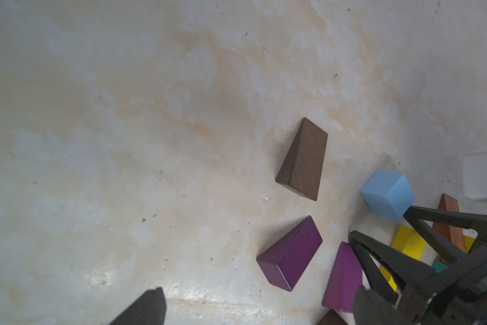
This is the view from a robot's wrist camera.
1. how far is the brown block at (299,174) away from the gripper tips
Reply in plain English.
Distance is 9.8cm.
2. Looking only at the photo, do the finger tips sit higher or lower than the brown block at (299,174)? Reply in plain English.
In the photo, the finger tips appear lower than the brown block at (299,174).
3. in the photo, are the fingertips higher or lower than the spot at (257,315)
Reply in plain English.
In the photo, the fingertips appear higher than the spot at (257,315).
